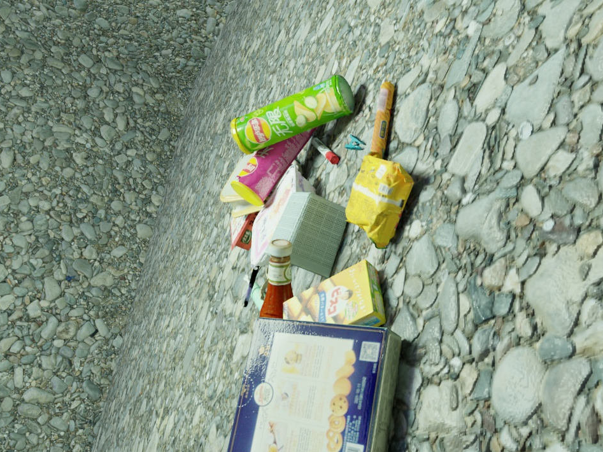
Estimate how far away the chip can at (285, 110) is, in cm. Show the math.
Opposite edges: (234, 140), (352, 90)
Actual size parallel to the image plane ~ 22.6 cm
Size in the image = sqrt((352 - 234)**2 + (140 - 90)**2) = 128 px
Focal length ~ 580 px
Distance from the camera = focal length * actual size / size in the image = 580 * 22.6 / 128 = 102.4 cm
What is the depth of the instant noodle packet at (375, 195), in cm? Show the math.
Opposite edges: (399, 163), (370, 240)
Actual size parallel to the image plane ~ 10.8 cm
Size in the image = sqrt((399 - 370)**2 + (240 - 163)**2) = 82 px
Distance from the camera = focal length * actual size / size in the image = 580 * 10.8 / 82 = 76.4 cm
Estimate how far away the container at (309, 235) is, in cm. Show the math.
Opposite edges: (322, 197), (296, 266)
Actual size parallel to the image plane ~ 11.4 cm
Size in the image = sqrt((322 - 296)**2 + (266 - 197)**2) = 74 px
Distance from the camera = focal length * actual size / size in the image = 580 * 11.4 / 74 = 89.4 cm
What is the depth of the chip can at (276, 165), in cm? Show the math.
Opposite edges: (313, 128), (258, 206)
Actual size parallel to the image plane ~ 18.2 cm
Size in the image = sqrt((313 - 258)**2 + (206 - 128)**2) = 95 px
Distance from the camera = focal length * actual size / size in the image = 580 * 18.2 / 95 = 111.1 cm
